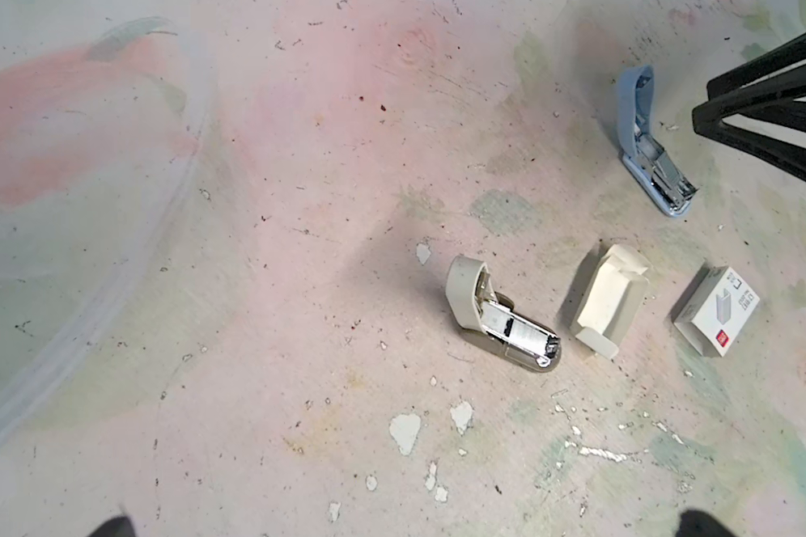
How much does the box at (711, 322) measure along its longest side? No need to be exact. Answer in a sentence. That's around 57 mm.
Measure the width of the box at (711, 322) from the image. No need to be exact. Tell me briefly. Best guess: 40 mm.
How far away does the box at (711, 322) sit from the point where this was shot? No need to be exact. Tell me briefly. Depth: 364 mm.
